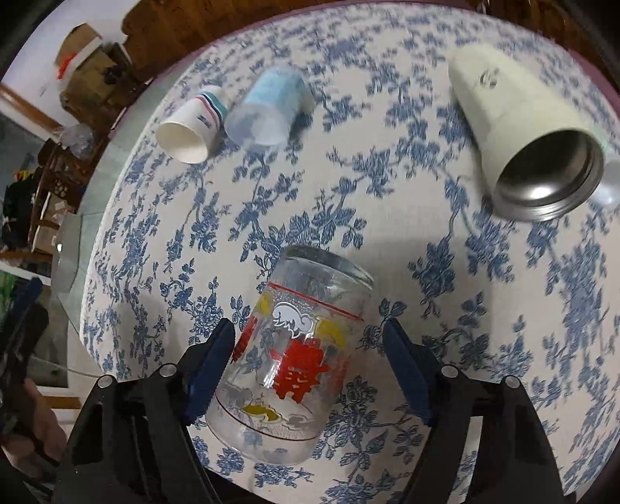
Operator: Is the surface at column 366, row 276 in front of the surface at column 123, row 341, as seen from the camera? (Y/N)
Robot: Y
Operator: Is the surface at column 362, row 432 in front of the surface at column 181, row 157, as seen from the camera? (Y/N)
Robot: Y
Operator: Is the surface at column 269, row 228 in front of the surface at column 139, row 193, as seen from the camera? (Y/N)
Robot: Y
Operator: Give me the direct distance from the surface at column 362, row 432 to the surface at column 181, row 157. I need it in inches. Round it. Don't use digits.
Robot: thirteen inches
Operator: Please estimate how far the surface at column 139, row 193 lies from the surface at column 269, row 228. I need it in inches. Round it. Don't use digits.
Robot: ten inches
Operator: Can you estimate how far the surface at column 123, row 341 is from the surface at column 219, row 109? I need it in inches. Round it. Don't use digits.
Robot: twelve inches
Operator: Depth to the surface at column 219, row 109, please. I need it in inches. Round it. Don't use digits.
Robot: nine inches
